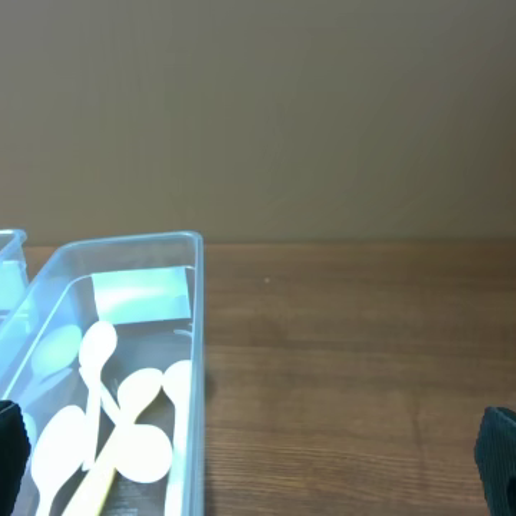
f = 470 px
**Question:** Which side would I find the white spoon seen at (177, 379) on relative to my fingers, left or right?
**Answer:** My answer: left.

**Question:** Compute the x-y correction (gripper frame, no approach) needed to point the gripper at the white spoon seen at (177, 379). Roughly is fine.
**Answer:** Go 0.06 m to the left and 0.18 m down.

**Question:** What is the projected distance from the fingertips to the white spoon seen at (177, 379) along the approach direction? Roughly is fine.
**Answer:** 0.23 m from the fingertips.

